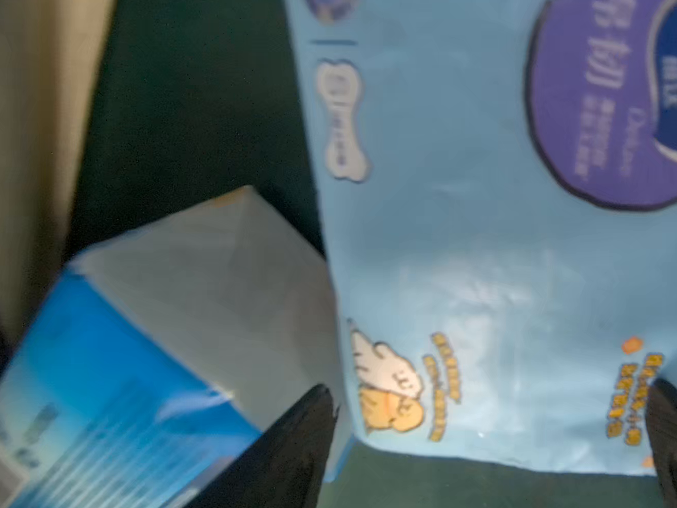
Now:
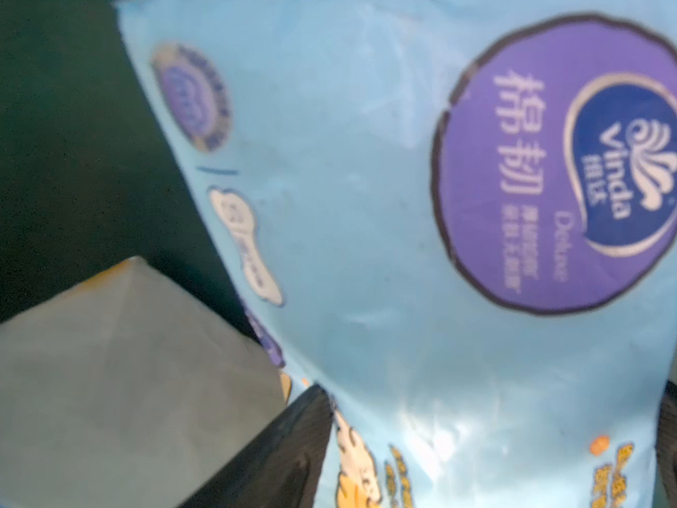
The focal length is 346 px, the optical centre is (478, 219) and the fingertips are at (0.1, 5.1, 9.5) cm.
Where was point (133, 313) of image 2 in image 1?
[249, 228]
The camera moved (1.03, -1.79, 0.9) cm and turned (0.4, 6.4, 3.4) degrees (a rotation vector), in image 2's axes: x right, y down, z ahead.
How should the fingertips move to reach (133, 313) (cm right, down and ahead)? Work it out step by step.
Match in image 1: (249, 228)
Lens distortion: small, but non-square pixels can throw off triangulation
Depth by eye: about 10.9 cm
Right of the camera: about -10.9 cm
Down from the camera: about 2.8 cm
Offset = (right, down, depth) - fingertips = (-10.9, 2.8, 10.9) - (0.1, 5.1, 9.5) = (-11.0, -2.3, 1.4) cm
Would the fingertips close on that exact spot? no
